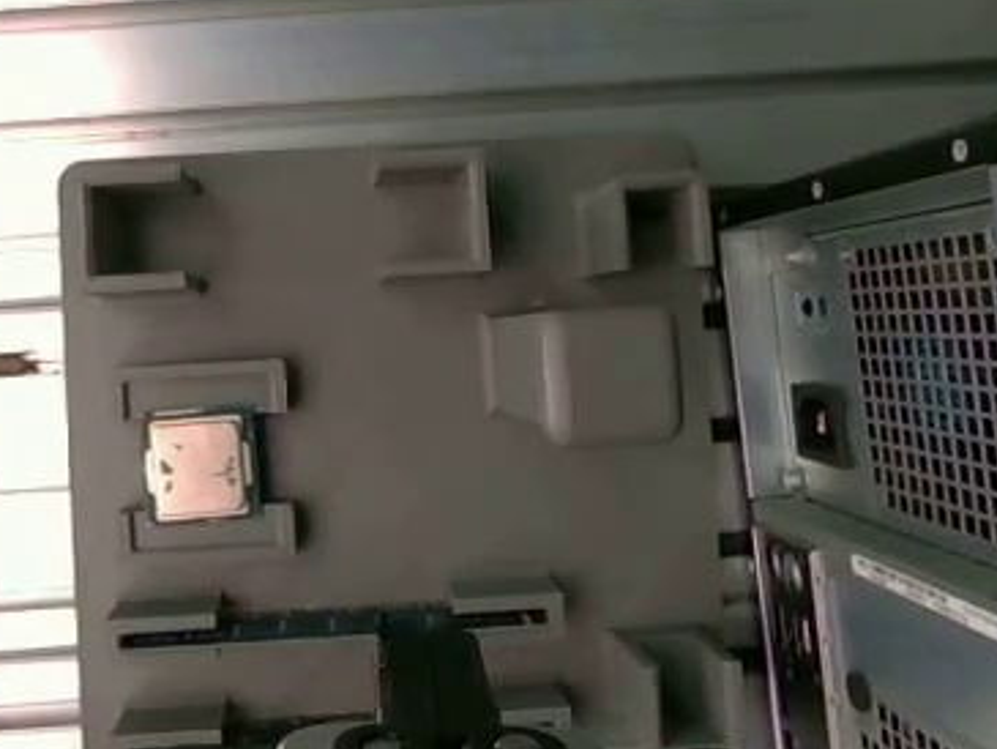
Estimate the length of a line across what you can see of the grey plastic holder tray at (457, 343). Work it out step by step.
Real size ≈ 22.5 cm
Edge pixels: (76, 478), (731, 449)
Size in the image = √((731 - 76)² + (478 - 449)²) = 656 px
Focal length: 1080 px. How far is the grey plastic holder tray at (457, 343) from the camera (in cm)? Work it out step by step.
Distance from the camera = focal length · real size / size in the image = 1080 · 22.5 / 656 = 37.0 cm
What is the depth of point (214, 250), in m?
0.369
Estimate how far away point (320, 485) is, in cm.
36.5
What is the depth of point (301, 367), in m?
0.367
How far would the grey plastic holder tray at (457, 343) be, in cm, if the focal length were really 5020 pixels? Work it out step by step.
Distance from the camera = focal length · real size / size in the image = 5020 · 22.5 / 656 = 172.2 cm
